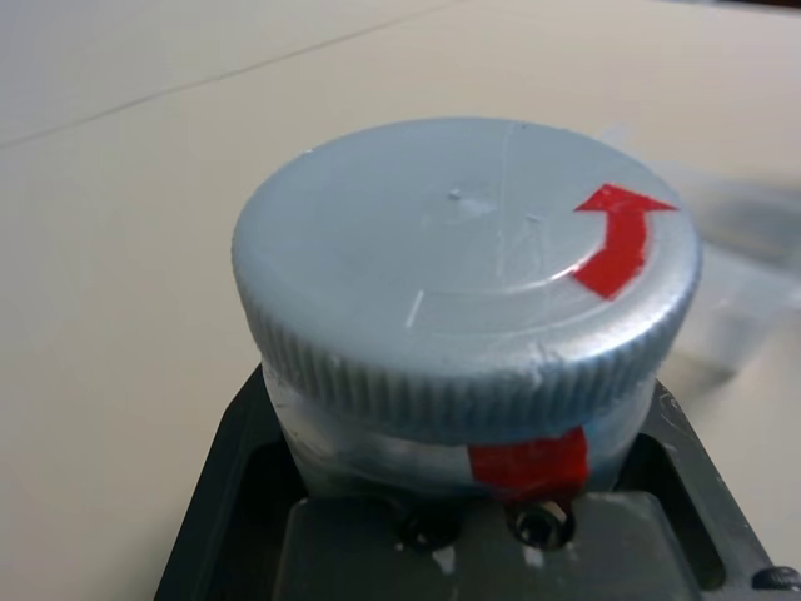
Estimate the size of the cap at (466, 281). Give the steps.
Actual span ~ 5.9 cm
Opposite edges: (237, 281), (695, 281)
Span in pixels = 695 - 237 = 458 px
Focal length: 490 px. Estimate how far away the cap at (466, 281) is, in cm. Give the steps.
Depth = focal length * actual span / span in pixels = 490 * 5.9 / 458 = 6.3 cm
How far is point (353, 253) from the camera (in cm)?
6.6
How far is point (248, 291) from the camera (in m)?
0.06
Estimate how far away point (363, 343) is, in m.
0.06
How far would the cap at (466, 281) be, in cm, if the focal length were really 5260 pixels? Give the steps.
Depth = focal length * actual span / span in pixels = 5260 * 5.9 / 458 = 67.8 cm
